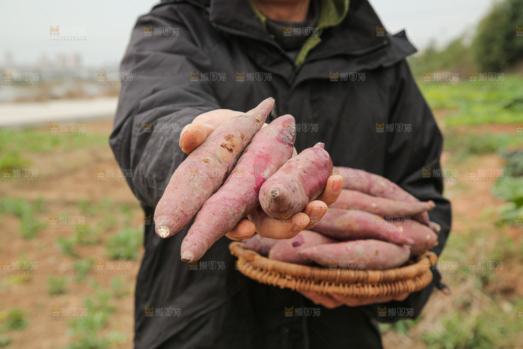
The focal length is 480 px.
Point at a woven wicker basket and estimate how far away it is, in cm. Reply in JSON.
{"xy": [336, 278], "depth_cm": 61.1}
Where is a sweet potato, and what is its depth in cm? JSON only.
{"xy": [240, 187], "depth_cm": 44.6}
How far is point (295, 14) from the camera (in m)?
0.802
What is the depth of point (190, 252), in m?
0.413
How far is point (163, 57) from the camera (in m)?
0.658
